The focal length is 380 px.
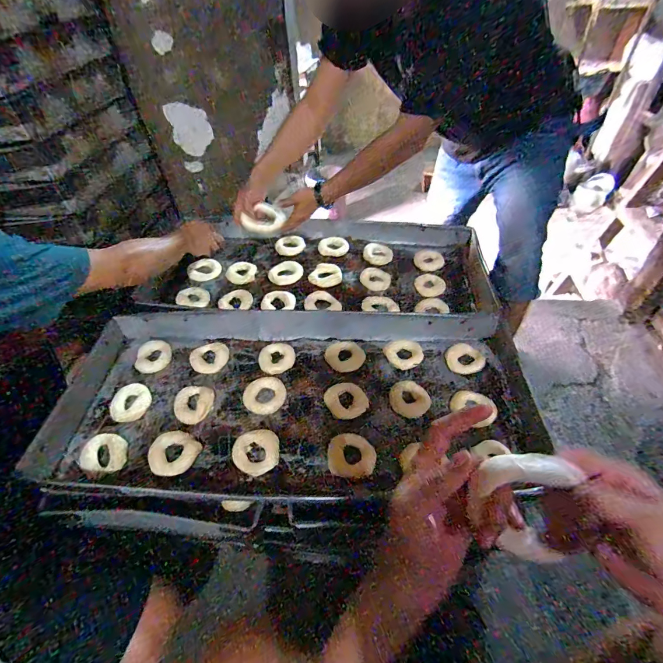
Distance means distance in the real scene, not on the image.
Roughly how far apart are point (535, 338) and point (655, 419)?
0.393 metres

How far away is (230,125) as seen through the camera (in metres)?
1.005

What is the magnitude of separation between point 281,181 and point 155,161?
335 mm

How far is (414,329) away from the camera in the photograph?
31.62 inches

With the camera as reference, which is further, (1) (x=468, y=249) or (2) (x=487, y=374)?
(1) (x=468, y=249)

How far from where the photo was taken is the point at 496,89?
90.8 cm

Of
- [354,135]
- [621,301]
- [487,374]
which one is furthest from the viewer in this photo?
[621,301]

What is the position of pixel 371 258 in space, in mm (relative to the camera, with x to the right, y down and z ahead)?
(108, -197, 1018)

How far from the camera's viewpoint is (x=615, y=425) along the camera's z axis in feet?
3.432

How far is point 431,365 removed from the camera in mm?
770

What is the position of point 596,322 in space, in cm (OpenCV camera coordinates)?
(93.6, -2.9, 132.6)

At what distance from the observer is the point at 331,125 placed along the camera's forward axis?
1016 millimetres

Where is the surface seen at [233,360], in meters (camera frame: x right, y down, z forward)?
(-0.203, 0.061, 0.776)

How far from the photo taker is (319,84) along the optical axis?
952 mm

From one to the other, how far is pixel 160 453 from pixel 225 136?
0.830 metres

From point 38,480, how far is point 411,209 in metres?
1.227

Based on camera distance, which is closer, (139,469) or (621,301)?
(139,469)

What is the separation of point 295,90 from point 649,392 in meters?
1.320

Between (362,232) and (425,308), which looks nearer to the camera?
(425,308)

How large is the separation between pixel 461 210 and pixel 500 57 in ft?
1.234

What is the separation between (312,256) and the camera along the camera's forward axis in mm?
1022

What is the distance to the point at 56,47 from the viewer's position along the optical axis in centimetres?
74.4

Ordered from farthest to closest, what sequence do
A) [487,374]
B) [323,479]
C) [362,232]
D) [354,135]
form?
[362,232], [354,135], [487,374], [323,479]
